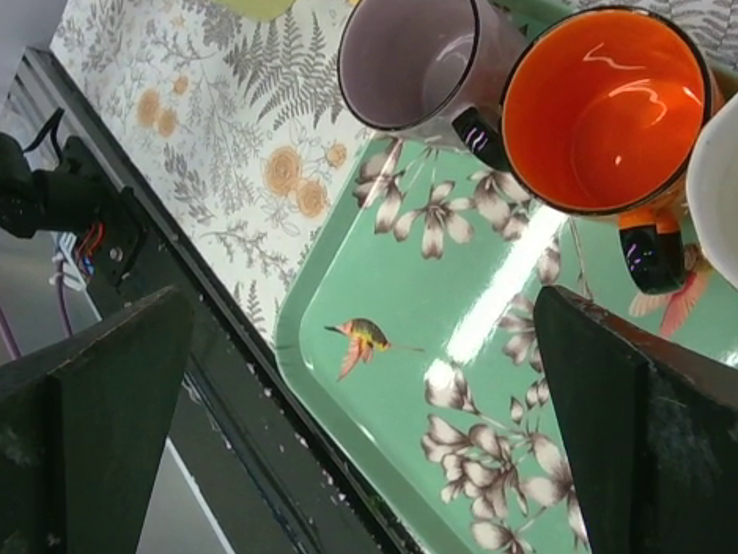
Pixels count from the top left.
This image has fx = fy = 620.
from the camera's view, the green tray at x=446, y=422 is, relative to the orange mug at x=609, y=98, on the left.
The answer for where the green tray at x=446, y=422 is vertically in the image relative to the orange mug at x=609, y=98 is down.
